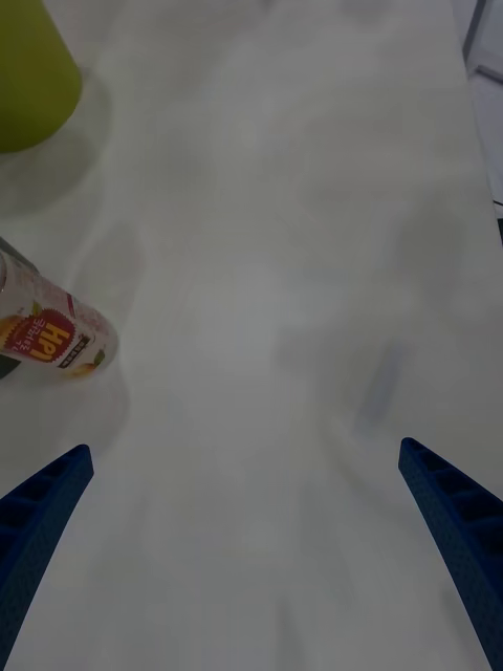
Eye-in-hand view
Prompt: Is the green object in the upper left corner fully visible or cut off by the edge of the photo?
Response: Cut off by the edge

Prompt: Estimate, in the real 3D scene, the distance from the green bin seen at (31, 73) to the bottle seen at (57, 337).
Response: Approx. 314 mm

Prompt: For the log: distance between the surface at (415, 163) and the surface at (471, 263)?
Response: Approx. 111 mm

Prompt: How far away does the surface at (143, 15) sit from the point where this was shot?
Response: Approx. 515 mm

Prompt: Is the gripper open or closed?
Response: The gripper is open.

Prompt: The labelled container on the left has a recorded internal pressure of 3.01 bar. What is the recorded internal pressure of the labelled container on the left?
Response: The recorded internal pressure of the labelled container is 3.01 bar.

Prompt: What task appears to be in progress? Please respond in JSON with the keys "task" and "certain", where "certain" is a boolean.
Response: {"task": "possibly approaching a labelled drink container to pick it up", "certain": false}

